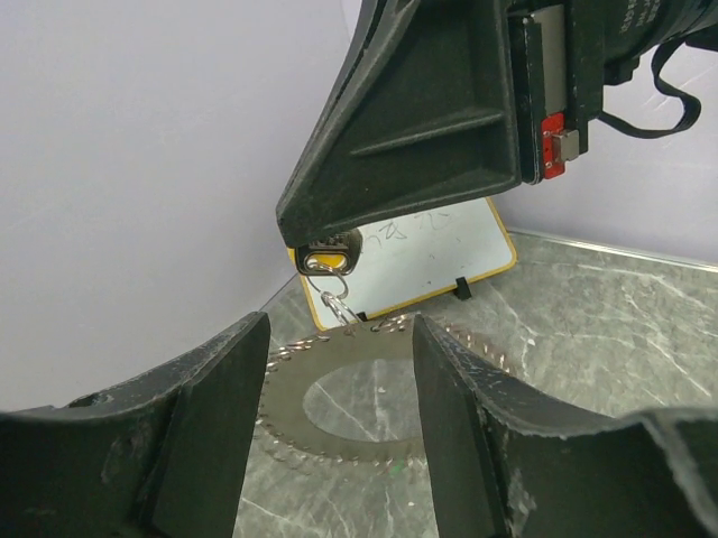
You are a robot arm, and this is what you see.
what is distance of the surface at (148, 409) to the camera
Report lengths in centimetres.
Seen from the camera, the surface at (148, 409) lies at a depth of 6.8 centimetres.
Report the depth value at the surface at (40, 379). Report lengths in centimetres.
Along the camera's viewing axis, the surface at (40, 379) is 50.6 centimetres out.
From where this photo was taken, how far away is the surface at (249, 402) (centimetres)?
The surface at (249, 402) sits 12.3 centimetres from the camera.
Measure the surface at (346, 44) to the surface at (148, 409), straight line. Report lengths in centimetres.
The distance from the surface at (346, 44) to the surface at (148, 409) is 77.5 centimetres.
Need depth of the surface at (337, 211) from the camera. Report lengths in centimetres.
The distance from the camera to the surface at (337, 211) is 14.6 centimetres.
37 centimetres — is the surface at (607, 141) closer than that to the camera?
no
